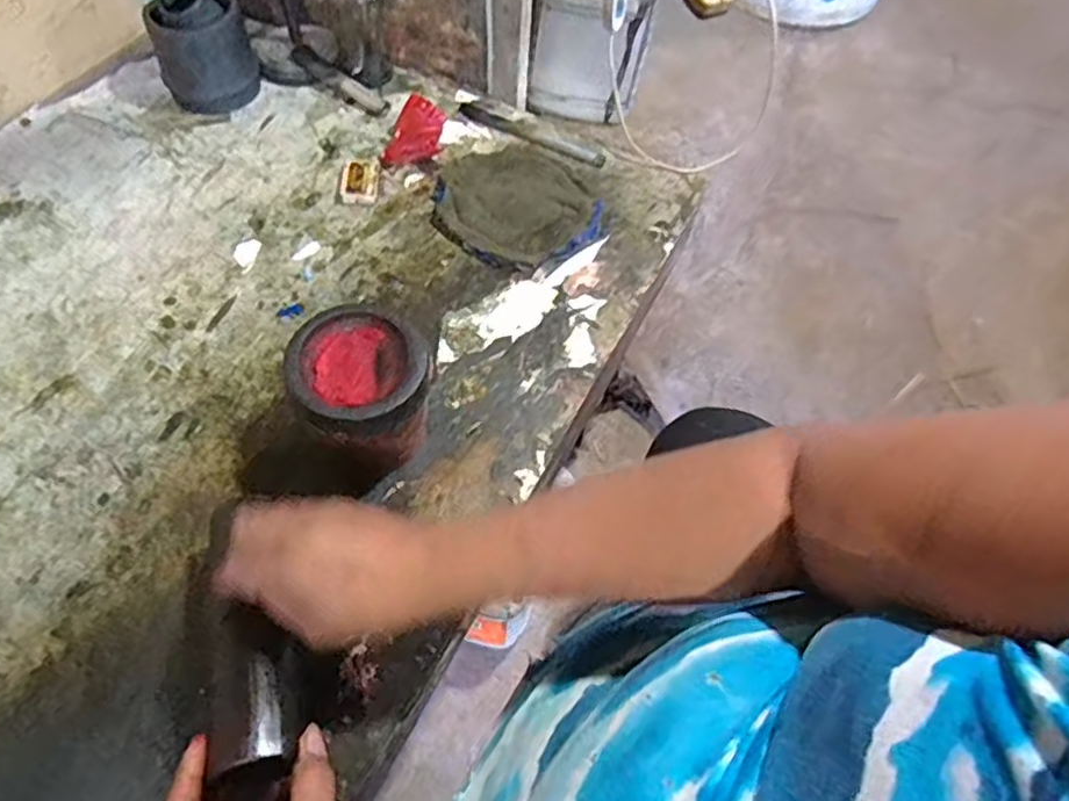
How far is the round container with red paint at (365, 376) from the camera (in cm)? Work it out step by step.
Edges: (371, 306), (371, 463)
Actual size ≈ 12.5 cm
Apparent size = 463 − 306 = 157 px
Focal length ≈ 710 px
Distance from the camera = focal length × actual size / apparent size = 710 × 12.5 / 157 = 56.5 cm
